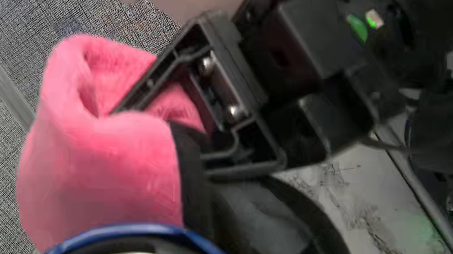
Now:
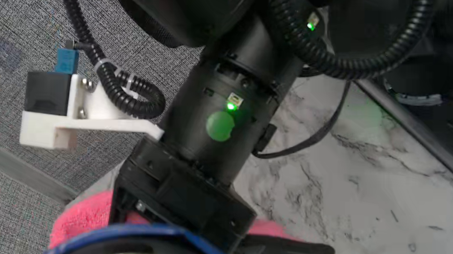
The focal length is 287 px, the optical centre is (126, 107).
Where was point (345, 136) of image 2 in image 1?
[383, 239]
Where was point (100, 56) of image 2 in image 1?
moved
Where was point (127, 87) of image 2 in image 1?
moved
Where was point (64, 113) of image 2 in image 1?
moved
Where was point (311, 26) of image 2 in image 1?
moved
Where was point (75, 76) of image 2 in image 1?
moved
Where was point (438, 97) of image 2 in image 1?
out of view
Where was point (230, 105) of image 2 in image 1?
moved
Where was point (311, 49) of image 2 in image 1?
moved
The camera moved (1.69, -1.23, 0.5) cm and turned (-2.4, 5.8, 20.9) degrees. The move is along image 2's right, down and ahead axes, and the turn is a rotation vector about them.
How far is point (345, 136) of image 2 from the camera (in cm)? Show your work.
Match in image 1: (383, 239)
Lens distortion: small, but non-square pixels can throw off triangulation
Depth by eye ≈ 33.2 cm
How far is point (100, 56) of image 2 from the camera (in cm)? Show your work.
Match in image 1: it moved, so can't triangulate
Depth by eye ≈ 16.8 cm
